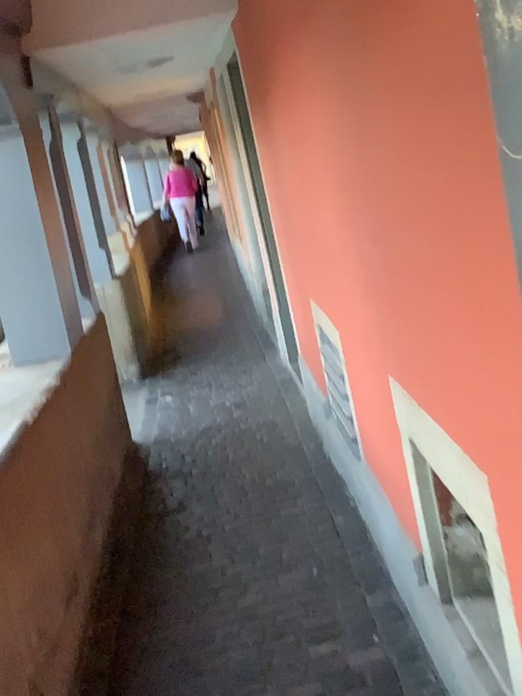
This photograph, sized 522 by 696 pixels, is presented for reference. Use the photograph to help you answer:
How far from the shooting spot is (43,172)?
4.42m

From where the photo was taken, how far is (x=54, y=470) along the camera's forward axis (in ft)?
11.7

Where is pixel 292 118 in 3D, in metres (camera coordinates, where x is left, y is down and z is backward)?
(-0.09, -0.66, -3.02)

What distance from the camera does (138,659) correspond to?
3.18 metres

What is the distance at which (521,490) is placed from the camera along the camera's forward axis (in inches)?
63.2

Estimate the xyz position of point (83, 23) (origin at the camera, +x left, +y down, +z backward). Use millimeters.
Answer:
(797, -1459, -4732)

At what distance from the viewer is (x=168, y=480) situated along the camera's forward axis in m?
4.81

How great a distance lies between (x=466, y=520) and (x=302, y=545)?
147cm

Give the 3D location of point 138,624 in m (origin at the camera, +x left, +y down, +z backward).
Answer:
(0.39, 0.88, -3.44)

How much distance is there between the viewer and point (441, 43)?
50.0 inches

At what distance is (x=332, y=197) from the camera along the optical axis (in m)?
2.83

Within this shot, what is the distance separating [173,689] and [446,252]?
1.79m

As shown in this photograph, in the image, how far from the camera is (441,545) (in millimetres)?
2474

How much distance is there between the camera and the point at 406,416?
2447mm
